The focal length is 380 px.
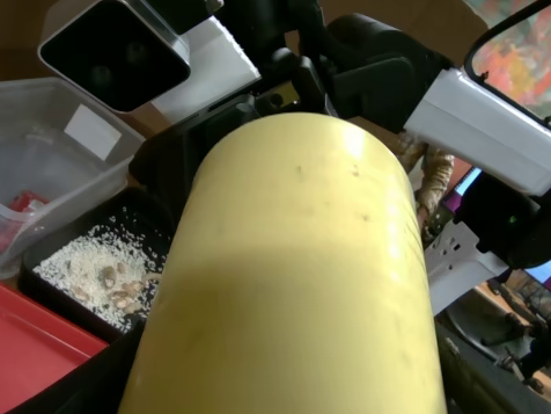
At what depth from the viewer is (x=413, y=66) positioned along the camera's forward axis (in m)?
0.23

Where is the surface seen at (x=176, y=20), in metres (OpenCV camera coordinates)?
(-0.038, -0.071, 0.145)

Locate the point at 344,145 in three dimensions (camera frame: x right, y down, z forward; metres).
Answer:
(0.016, -0.015, 0.089)

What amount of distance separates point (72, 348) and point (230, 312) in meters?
0.42

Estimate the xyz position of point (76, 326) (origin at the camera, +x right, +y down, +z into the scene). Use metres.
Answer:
(-0.215, 0.129, 0.415)

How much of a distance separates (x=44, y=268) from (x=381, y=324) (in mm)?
494

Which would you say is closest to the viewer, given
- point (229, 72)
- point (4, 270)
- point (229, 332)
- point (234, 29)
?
point (229, 332)

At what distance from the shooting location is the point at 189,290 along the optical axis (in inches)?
2.82

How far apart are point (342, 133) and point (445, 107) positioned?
0.20 metres

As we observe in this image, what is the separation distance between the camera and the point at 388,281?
72mm

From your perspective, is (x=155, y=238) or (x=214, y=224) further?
(x=155, y=238)

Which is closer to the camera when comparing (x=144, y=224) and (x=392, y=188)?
(x=392, y=188)

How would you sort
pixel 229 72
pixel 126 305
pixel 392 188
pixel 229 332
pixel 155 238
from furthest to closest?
pixel 155 238 → pixel 126 305 → pixel 229 72 → pixel 392 188 → pixel 229 332

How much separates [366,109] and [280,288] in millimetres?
189

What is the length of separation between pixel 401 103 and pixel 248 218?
20.1 cm

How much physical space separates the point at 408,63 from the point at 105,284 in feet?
1.46

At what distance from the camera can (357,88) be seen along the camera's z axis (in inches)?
8.74

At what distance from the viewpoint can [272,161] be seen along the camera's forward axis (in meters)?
0.09

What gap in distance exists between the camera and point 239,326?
6.3cm

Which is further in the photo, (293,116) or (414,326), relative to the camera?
(293,116)

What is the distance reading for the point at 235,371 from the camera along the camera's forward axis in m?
0.06

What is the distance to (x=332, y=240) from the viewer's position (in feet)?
0.24

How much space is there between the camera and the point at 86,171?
0.64 m
